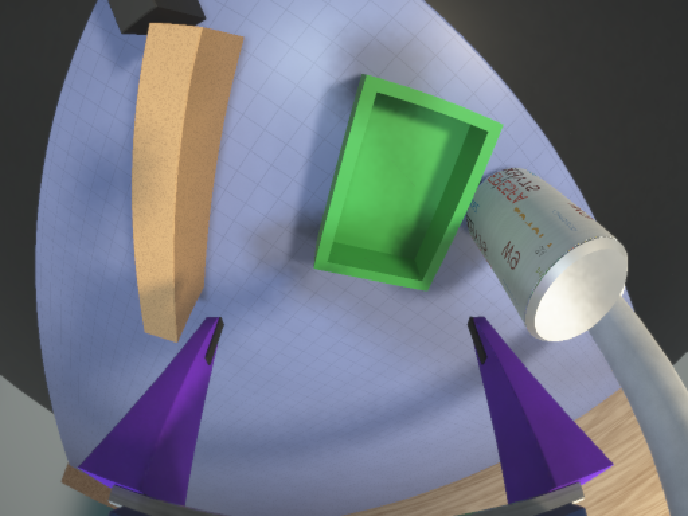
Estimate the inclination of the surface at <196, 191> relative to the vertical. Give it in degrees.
0
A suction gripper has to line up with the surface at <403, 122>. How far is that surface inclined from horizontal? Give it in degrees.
0
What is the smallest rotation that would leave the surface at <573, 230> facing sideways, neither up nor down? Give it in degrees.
0
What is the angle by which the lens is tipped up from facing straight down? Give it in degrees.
34
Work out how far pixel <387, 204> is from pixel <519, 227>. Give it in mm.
92
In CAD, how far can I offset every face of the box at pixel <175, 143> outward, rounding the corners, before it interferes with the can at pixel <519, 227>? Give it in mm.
183
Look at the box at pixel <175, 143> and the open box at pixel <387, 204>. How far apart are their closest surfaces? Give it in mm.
78
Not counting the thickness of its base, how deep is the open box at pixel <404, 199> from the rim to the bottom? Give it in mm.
28
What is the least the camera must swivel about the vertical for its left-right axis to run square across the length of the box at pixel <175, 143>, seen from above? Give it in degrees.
19
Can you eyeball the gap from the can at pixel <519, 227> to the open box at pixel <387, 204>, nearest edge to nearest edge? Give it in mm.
17
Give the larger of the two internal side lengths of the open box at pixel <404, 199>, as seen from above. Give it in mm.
112
